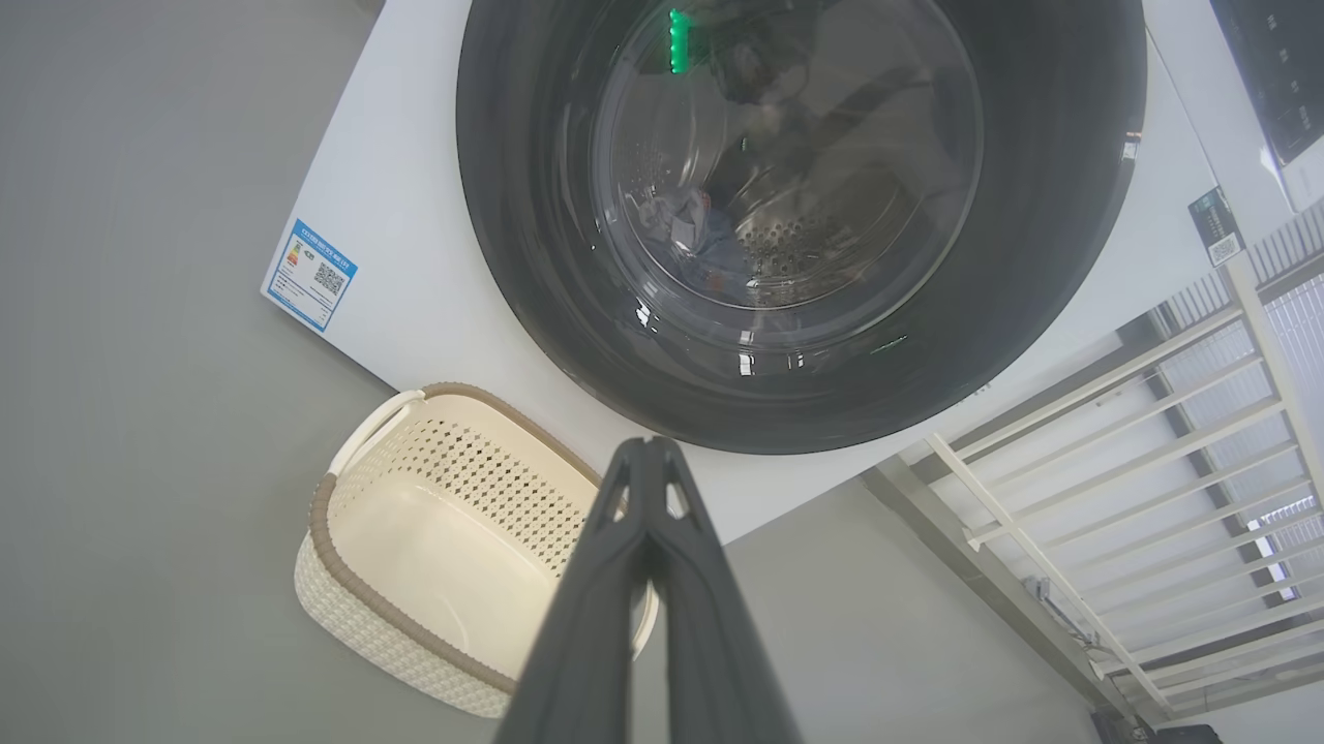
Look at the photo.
width of the blue label sticker at (314, 270) in scene:
7 cm
depth reading for the basket at (457, 494):
56 cm
the basket at (457, 494) distance from the blue label sticker at (314, 270):
27 cm
